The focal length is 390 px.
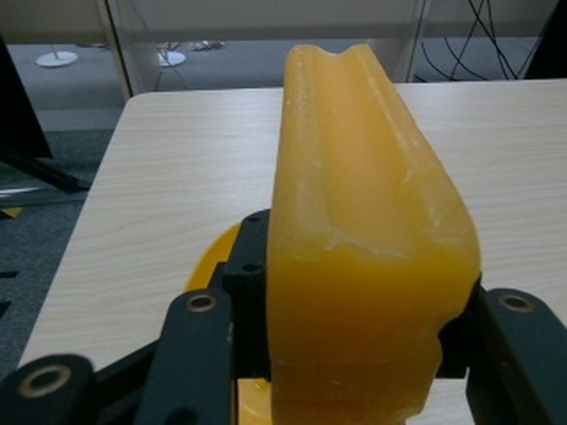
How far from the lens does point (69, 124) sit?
1668mm

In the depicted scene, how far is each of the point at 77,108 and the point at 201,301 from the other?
1982 mm

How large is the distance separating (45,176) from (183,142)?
1089 mm

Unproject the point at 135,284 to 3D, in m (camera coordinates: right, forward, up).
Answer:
(-0.096, 0.256, -0.047)

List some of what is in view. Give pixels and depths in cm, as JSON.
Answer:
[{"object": "block", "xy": [360, 204], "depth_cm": 6.7}]

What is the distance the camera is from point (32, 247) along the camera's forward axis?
1129 millimetres

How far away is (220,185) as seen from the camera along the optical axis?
33.4 cm

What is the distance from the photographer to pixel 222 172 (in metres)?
0.35

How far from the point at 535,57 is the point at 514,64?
378 mm

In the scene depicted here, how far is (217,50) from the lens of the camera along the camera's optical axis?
2300 mm

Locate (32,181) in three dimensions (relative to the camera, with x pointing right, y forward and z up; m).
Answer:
(-0.843, 1.333, 0.104)

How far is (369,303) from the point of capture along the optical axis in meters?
0.06

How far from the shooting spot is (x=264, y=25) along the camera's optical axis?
1.47 metres

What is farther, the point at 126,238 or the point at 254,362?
the point at 126,238

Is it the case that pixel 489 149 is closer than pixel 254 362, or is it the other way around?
pixel 254 362

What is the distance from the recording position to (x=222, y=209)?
31.1 cm

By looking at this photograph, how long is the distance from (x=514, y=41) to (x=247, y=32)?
1294 millimetres

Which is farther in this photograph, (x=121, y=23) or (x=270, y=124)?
(x=121, y=23)
